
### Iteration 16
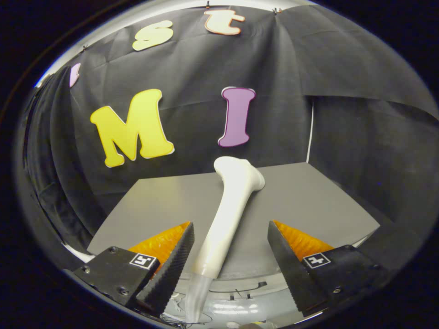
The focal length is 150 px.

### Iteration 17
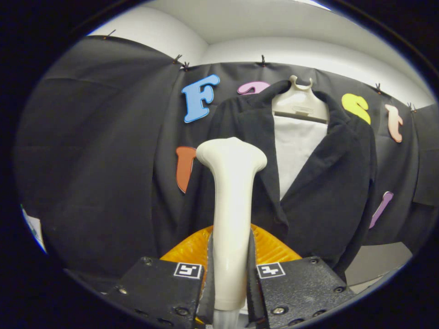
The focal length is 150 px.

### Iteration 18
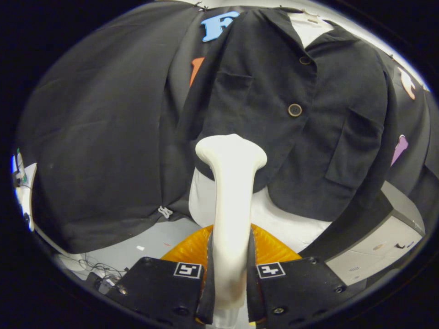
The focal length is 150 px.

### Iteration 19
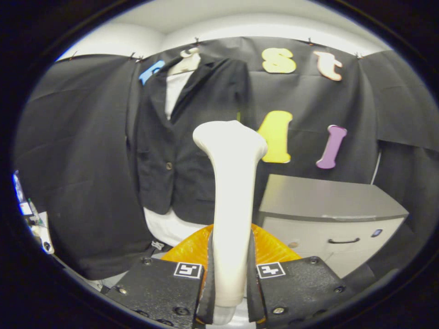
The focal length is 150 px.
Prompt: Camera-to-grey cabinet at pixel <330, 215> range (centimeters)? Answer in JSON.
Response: {"result_cm": 25.6}

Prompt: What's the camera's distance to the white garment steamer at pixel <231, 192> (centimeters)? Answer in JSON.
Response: {"result_cm": 12.3}

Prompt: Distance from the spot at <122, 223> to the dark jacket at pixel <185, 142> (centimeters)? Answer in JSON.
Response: {"result_cm": 108.1}

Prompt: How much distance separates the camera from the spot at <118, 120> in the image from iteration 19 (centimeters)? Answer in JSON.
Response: {"result_cm": 86.3}

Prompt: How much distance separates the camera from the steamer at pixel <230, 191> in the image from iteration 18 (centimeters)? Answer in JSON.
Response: {"result_cm": 12.5}

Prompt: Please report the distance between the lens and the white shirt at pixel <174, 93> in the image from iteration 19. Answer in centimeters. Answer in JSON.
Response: {"result_cm": 41.0}

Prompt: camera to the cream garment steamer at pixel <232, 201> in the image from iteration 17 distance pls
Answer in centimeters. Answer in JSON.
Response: {"result_cm": 12.0}

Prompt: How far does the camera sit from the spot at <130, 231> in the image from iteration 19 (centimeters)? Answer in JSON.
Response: {"result_cm": 98.4}

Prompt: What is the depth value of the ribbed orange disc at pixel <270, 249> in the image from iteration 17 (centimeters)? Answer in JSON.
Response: {"result_cm": 8.6}

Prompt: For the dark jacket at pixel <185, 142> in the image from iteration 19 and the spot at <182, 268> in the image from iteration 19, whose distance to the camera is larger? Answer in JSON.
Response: {"result": "dark jacket at pixel <185, 142> in the image from iteration 19"}

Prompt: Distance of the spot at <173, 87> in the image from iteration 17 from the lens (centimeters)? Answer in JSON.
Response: {"result_cm": 85.4}

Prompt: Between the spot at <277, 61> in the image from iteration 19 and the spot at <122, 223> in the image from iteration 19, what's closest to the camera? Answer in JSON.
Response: {"result": "spot at <277, 61> in the image from iteration 19"}

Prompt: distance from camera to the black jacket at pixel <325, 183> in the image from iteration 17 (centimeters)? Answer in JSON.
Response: {"result_cm": 21.4}

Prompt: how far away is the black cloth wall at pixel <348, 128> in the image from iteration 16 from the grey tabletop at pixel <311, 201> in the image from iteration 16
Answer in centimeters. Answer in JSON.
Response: {"result_cm": 36.1}

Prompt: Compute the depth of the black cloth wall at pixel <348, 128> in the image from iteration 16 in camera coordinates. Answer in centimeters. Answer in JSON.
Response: {"result_cm": 34.1}

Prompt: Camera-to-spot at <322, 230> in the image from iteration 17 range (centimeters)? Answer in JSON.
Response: {"result_cm": 20.0}

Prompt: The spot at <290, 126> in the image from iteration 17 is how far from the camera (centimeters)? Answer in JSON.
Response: {"result_cm": 25.8}

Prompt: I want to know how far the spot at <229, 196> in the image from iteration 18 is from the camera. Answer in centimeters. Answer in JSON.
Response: {"result_cm": 12.3}

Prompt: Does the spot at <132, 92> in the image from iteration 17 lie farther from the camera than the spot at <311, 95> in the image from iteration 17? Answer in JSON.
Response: {"result": true}

